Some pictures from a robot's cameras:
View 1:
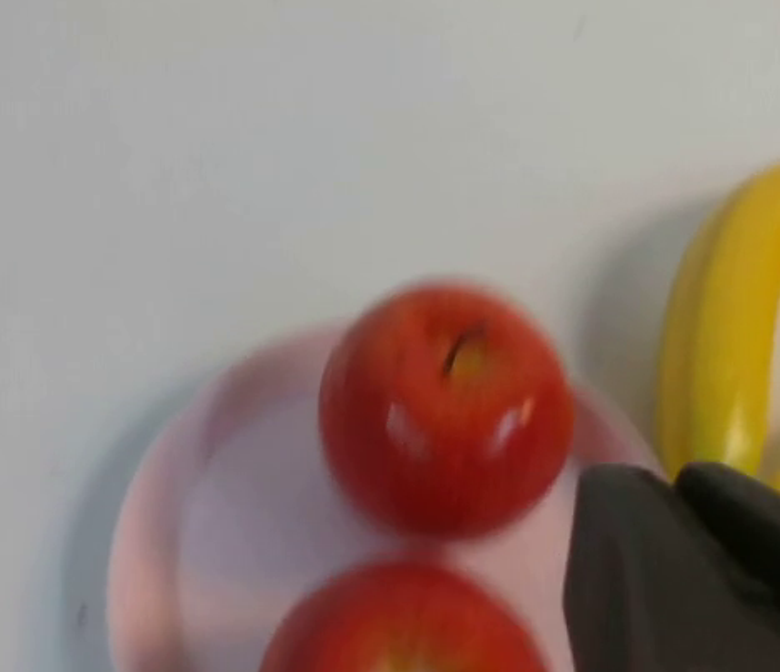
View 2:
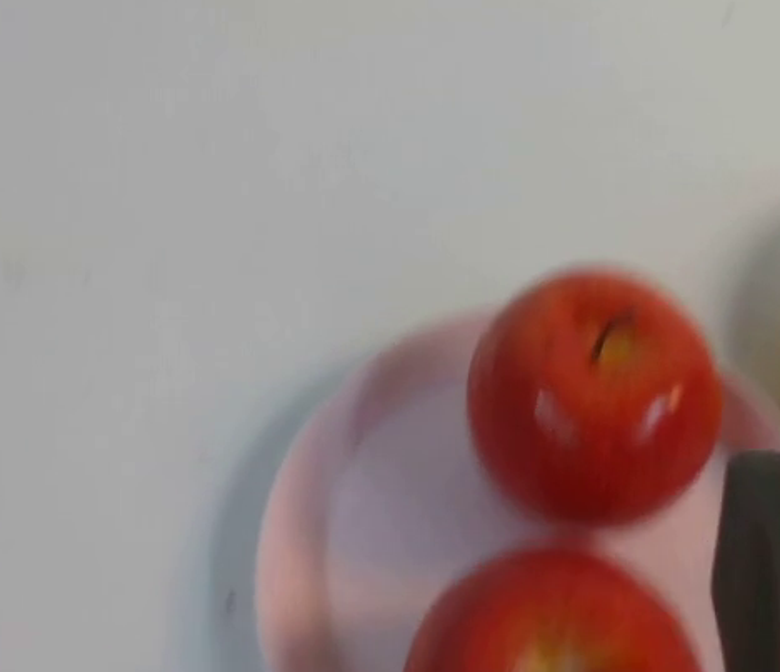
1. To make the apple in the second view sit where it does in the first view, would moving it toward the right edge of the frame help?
No.
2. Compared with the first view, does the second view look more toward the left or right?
Left.
